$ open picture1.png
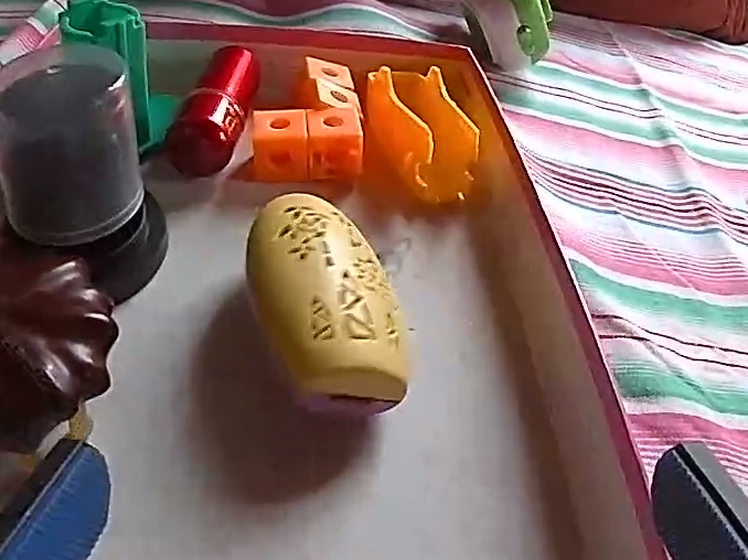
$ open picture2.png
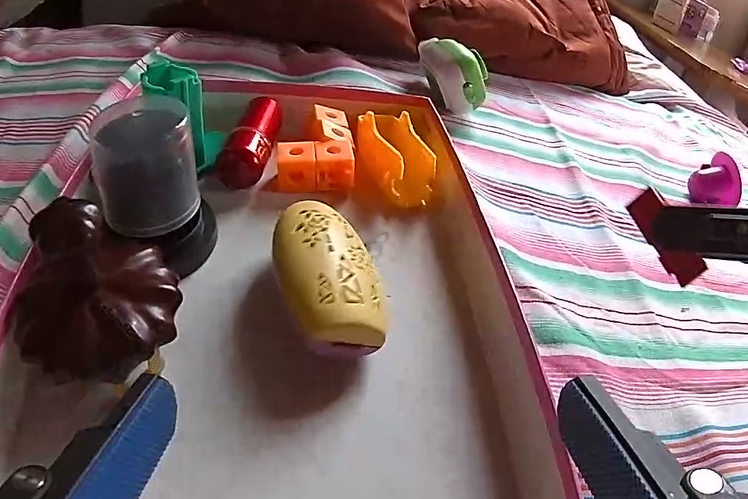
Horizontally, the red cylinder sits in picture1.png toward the left.
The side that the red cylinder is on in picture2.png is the left.
